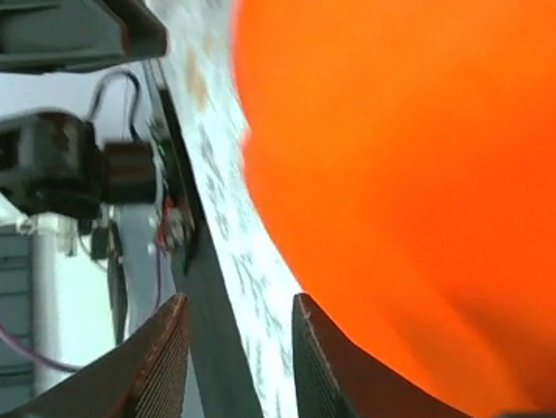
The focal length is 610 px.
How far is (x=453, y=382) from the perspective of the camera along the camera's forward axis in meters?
0.177

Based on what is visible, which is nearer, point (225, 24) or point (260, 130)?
point (260, 130)

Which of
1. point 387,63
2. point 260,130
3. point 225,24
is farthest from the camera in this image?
point 225,24

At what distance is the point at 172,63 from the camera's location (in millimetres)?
562

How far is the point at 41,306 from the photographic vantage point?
110.61 inches

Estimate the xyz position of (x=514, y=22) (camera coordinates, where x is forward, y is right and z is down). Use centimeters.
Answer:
(15.3, 5.8, -4.5)

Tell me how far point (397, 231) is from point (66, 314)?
285.8cm

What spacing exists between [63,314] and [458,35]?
289.5 centimetres

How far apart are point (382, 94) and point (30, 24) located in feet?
0.542

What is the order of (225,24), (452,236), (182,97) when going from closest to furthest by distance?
(452,236)
(225,24)
(182,97)

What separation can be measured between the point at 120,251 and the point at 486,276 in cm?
82.6

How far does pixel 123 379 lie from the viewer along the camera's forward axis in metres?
0.089

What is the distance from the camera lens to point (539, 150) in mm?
146

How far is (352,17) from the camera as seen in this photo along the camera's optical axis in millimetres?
213

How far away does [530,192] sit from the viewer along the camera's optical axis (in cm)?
14.8

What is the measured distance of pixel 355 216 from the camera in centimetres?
21.1

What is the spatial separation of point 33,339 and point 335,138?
9.256 feet

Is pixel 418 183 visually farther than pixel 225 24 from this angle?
No

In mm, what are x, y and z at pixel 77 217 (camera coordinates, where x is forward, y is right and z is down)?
(523, -175, 8)

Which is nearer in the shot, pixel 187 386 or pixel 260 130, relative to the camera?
pixel 260 130

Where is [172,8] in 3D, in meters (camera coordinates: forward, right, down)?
(0.558, -0.097, -0.182)

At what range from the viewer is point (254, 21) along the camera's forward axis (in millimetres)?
260

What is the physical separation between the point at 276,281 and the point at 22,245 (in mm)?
2912
